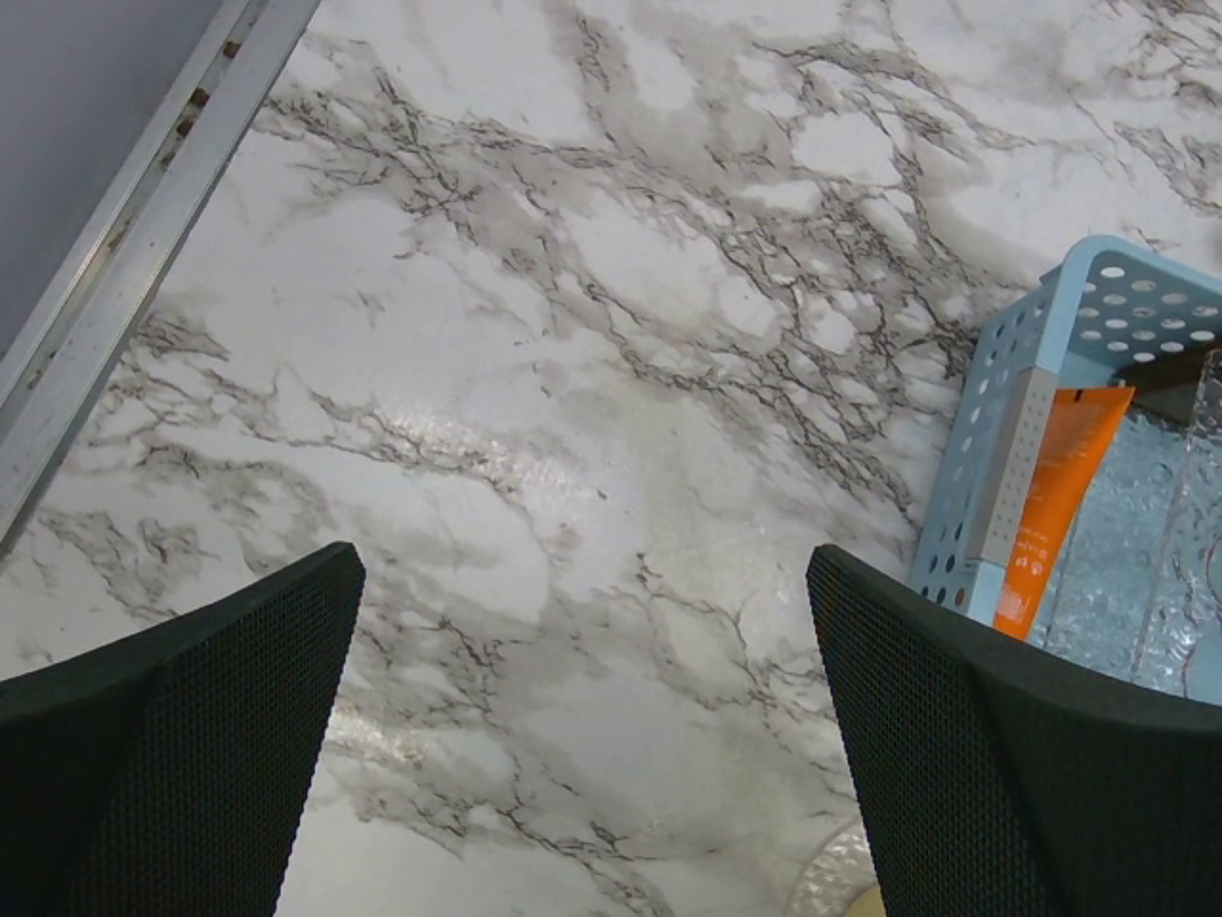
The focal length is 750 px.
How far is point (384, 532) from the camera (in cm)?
33.1
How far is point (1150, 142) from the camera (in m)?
0.406
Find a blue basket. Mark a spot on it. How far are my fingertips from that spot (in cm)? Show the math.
Where the fingertips would meet: at (583, 563), depth ≈ 14.9 cm
Blue basket: at (1117, 306), depth ≈ 33.1 cm
Forward = object depth − fingertip depth = 33.1 − 14.9 = 18.2 cm
Right of the fingertips ≈ 23.1 cm
Down from the fingertips ≈ -9.1 cm
Straight-line distance = √(forward² + right² + down²) = √(18.2² + 23.1² + (-9.1)²) = 30.8 cm
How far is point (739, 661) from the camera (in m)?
0.343
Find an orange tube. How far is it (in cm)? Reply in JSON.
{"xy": [1083, 421], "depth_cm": 32.9}
